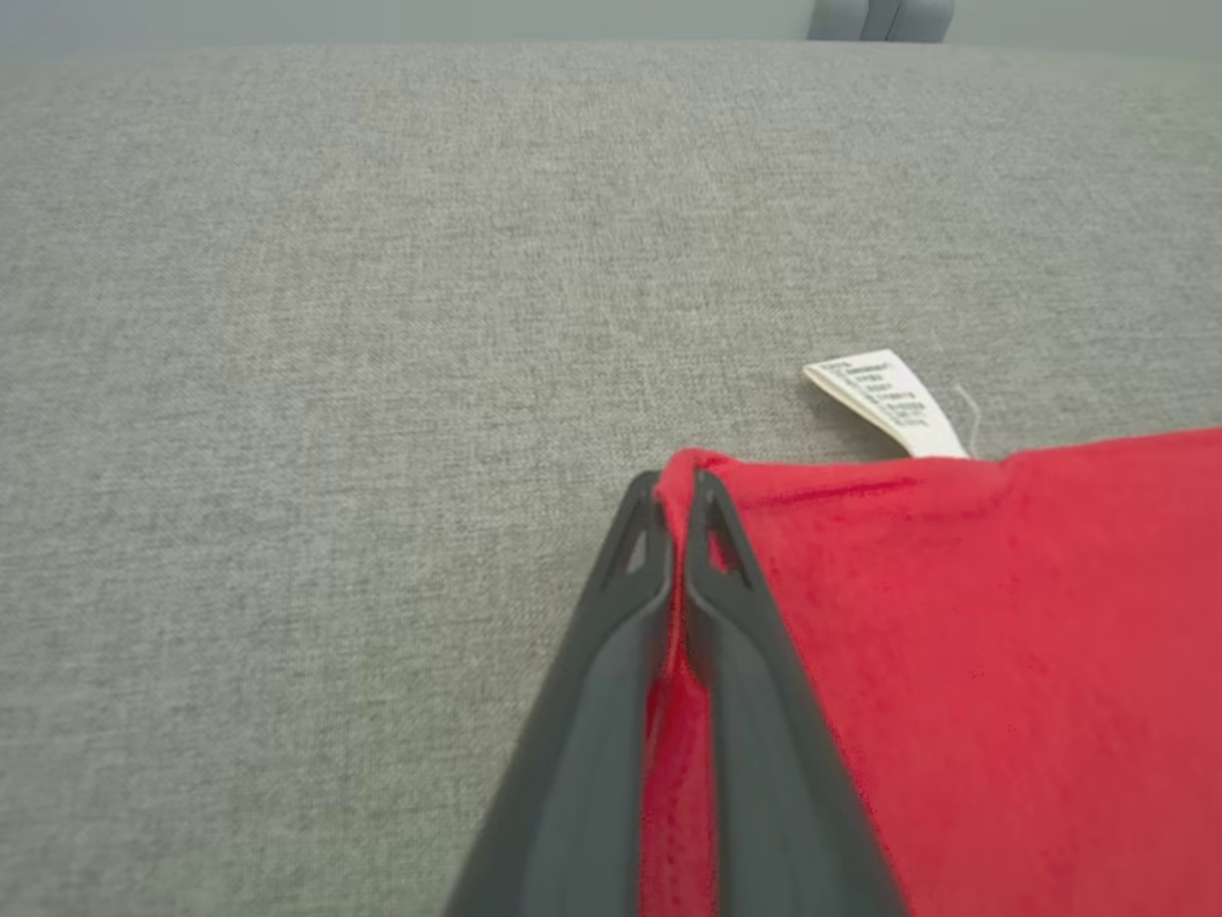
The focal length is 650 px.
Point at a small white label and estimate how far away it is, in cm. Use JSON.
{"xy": [865, 380], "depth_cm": 13.3}
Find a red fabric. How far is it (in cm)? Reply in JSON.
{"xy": [1149, 639], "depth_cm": 11.7}
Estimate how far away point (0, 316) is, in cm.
13.6
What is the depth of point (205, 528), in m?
0.116
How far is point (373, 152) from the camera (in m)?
0.165
